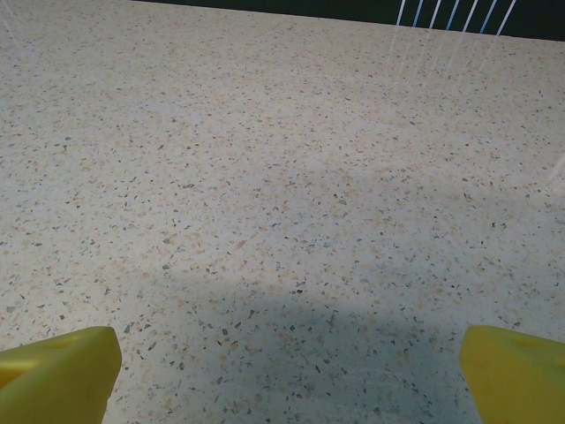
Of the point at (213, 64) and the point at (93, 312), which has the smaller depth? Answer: The point at (93, 312)
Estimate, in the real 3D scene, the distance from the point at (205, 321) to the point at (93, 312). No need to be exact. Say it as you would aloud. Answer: Two inches
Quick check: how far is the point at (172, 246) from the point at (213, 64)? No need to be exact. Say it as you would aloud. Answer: Eight inches
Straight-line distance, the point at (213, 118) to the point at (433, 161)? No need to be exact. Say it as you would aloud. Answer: Seven inches
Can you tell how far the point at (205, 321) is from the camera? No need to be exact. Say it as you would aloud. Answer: Seven inches
